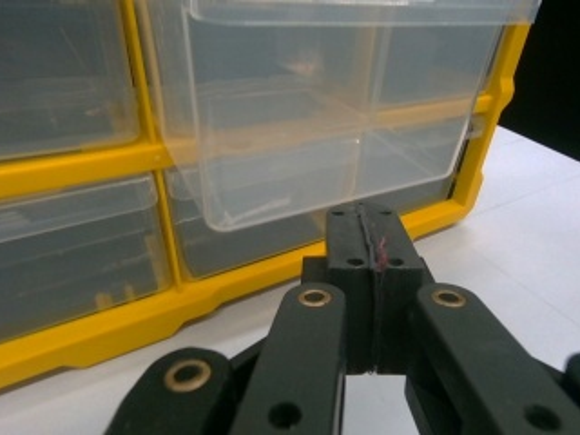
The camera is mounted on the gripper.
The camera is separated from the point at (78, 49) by 16.1 centimeters.
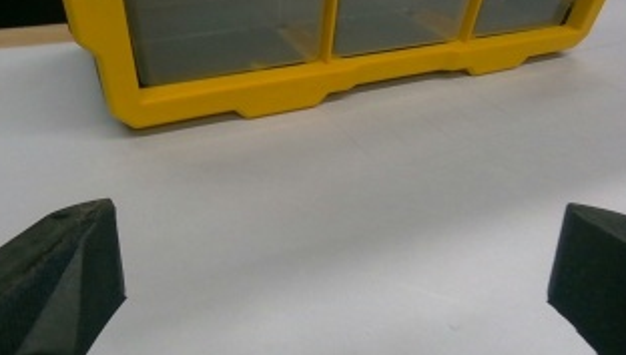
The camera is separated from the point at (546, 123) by 30.7 centimeters.
